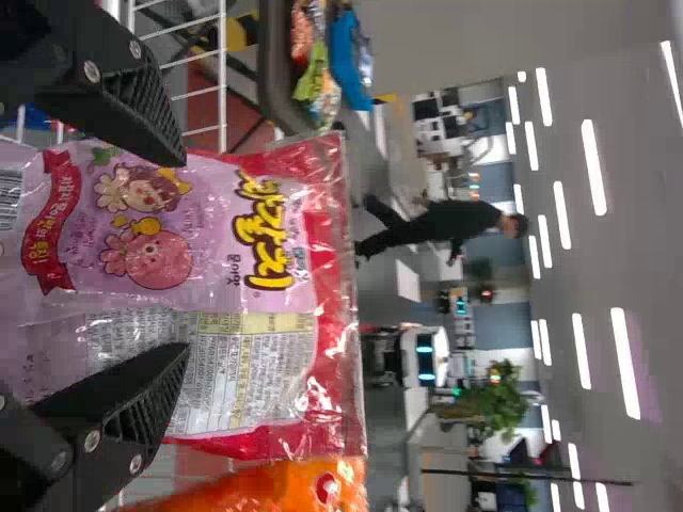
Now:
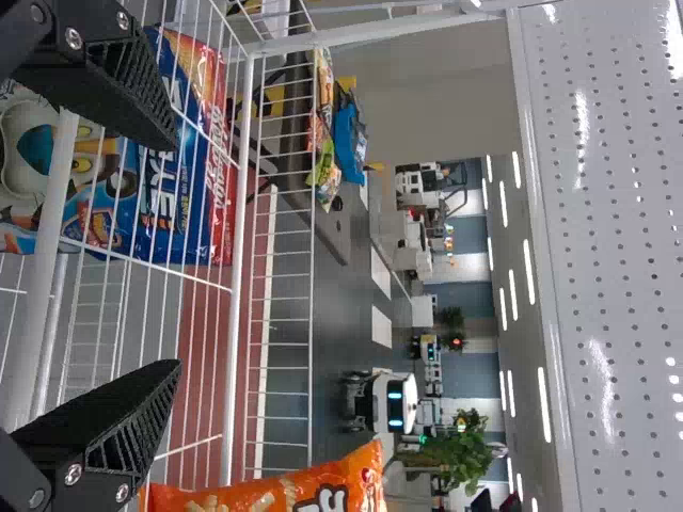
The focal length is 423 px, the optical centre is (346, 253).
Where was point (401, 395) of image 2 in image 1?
[431, 348]
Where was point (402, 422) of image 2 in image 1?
[434, 376]
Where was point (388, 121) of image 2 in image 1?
[398, 38]
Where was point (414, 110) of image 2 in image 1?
[427, 21]
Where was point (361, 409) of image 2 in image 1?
[390, 364]
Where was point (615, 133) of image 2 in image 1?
out of view
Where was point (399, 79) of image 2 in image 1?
out of view
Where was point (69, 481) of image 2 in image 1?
on the gripper
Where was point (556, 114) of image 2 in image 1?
out of view
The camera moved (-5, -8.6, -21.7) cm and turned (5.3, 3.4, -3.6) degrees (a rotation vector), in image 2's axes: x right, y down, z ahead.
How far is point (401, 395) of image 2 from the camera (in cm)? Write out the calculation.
In image 1: (431, 348)
Lens distortion: small
Without the rotation = (431, 348) rotated by (-5.3, -3.4, 3.6) degrees = (400, 393)
Disparity in y = 393 - 395 = -2 px, too small to triangulate
Depth: about 407.1 cm
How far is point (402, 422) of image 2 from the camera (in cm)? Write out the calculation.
In image 1: (434, 376)
Lens distortion: small
Without the rotation = (434, 376) rotated by (-5.3, -3.4, 3.6) degrees = (401, 423)
Disparity in x = 401 - 402 = -1 px, too small to triangulate
Depth: about 399.5 cm
